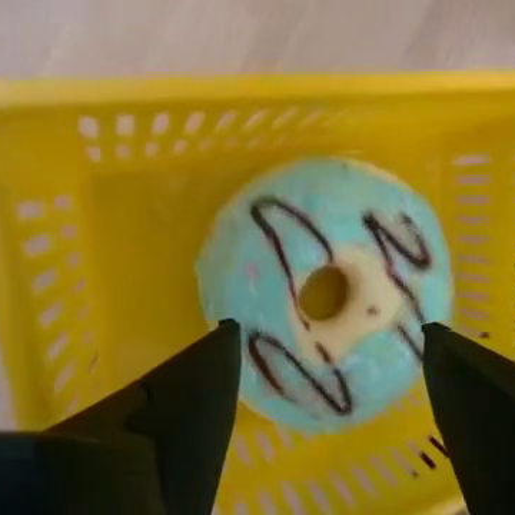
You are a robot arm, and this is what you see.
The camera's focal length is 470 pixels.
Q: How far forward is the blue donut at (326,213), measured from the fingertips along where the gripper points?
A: 2.2 cm
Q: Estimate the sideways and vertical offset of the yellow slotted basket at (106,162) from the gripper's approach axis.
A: 6.0 cm left, 3.8 cm up
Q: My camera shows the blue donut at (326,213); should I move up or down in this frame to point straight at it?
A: up
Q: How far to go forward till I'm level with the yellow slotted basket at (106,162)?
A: 3.3 cm
